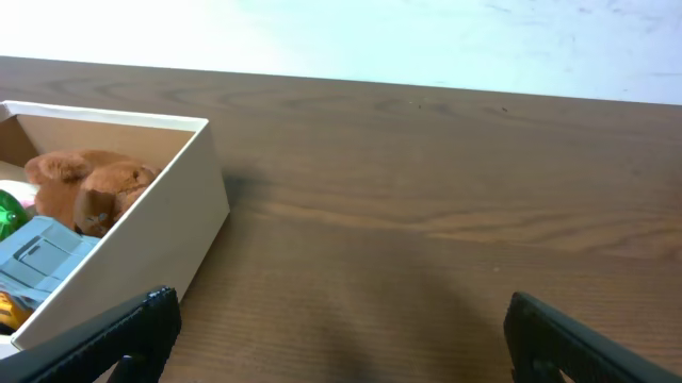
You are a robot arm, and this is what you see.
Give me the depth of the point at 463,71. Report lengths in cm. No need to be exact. 57 centimeters
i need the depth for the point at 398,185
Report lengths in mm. 381 millimeters
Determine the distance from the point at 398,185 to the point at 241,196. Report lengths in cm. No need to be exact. 17 centimeters
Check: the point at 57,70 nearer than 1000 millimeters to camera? yes
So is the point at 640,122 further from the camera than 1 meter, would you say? no
